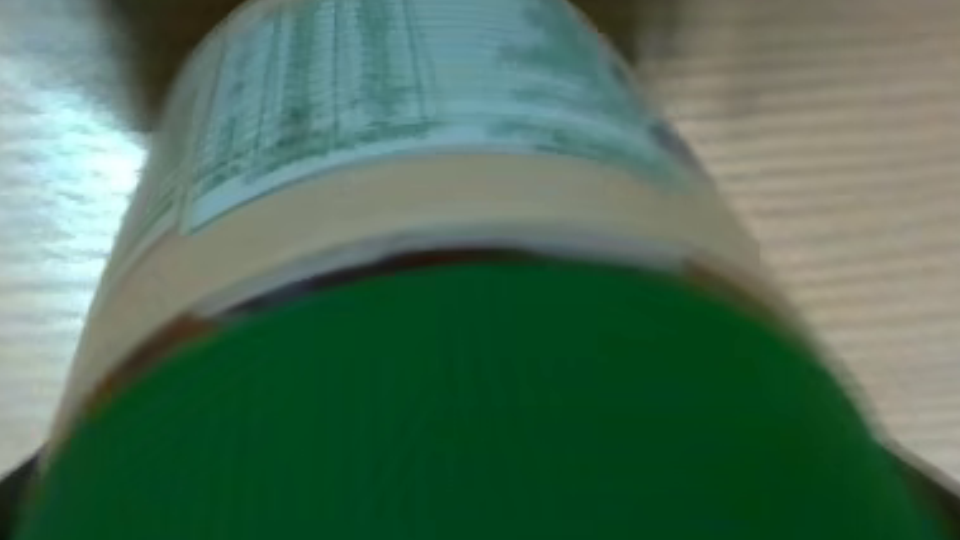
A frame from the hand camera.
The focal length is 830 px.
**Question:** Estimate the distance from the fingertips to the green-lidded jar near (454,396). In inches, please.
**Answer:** Roughly 2.0 inches.

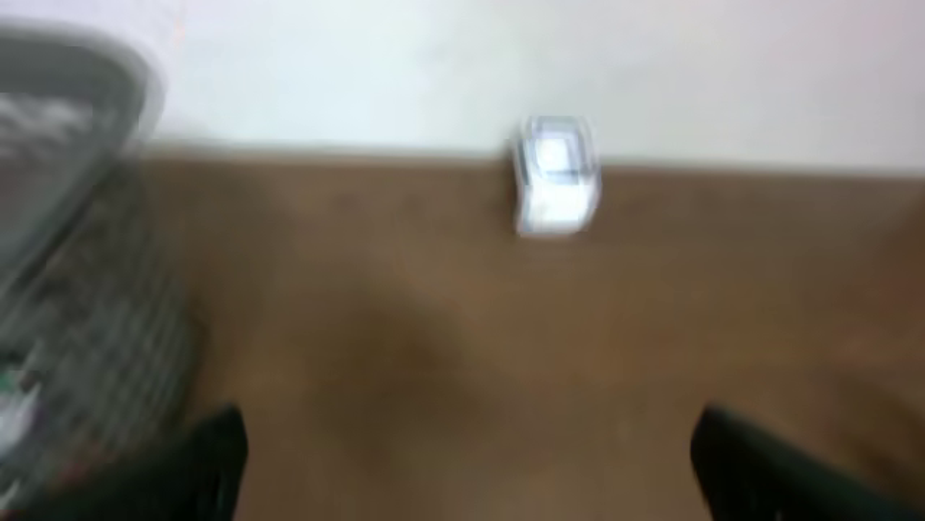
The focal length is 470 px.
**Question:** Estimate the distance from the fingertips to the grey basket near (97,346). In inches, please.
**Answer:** Roughly 9.9 inches.

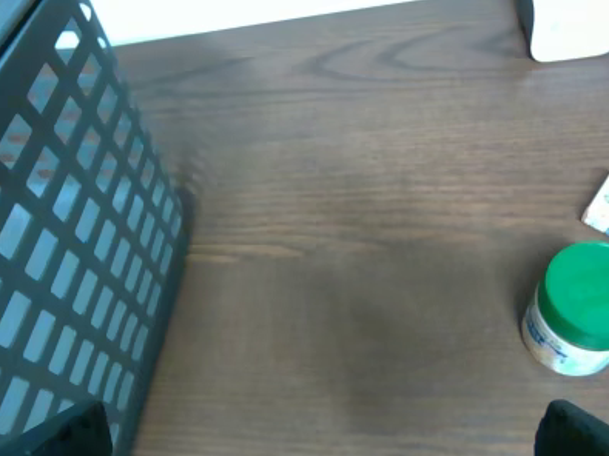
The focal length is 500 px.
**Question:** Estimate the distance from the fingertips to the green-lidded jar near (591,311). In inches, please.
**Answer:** Roughly 10.2 inches.

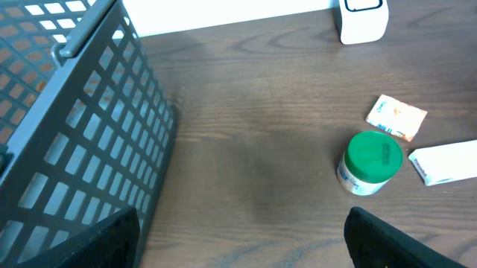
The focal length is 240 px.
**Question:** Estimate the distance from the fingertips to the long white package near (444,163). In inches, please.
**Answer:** Roughly 15.2 inches.

